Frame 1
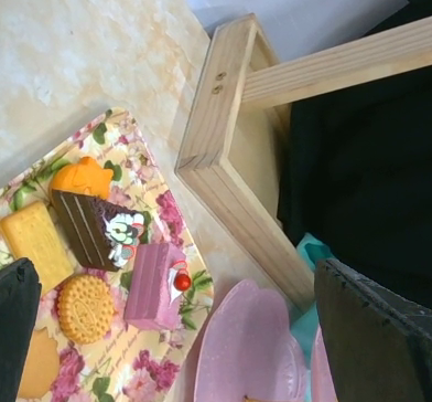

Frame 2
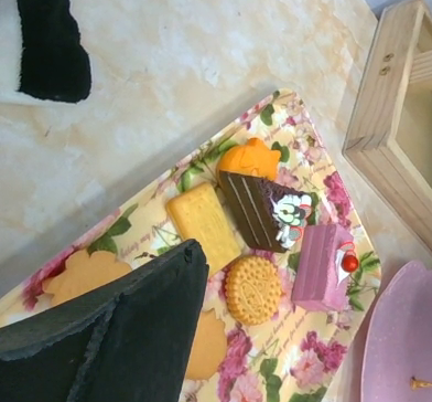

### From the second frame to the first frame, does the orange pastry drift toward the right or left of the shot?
Left.

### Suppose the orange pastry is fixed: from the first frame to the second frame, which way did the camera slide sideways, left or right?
Left.

